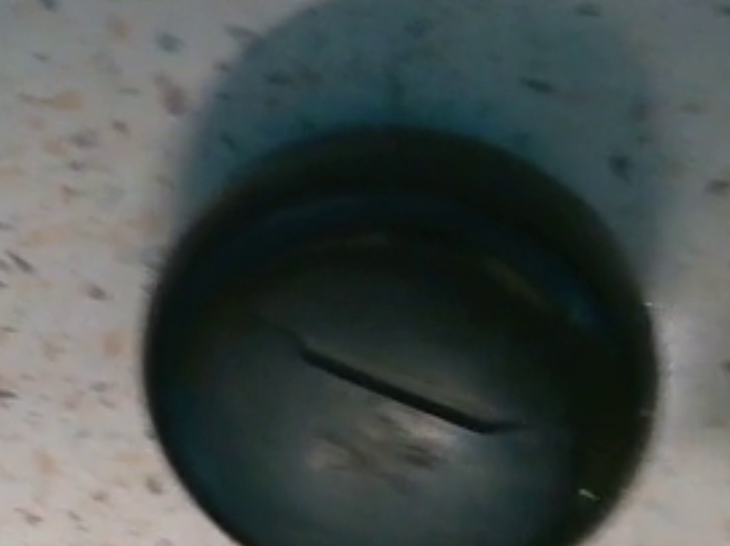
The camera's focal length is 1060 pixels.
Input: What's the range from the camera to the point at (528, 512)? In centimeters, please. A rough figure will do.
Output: approx. 10 cm
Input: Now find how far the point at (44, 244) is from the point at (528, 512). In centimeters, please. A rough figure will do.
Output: approx. 6 cm
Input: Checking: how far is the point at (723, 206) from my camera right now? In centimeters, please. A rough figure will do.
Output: approx. 11 cm
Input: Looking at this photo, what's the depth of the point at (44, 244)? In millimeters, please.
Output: approx. 116 mm
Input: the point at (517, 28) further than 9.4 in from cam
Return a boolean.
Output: false
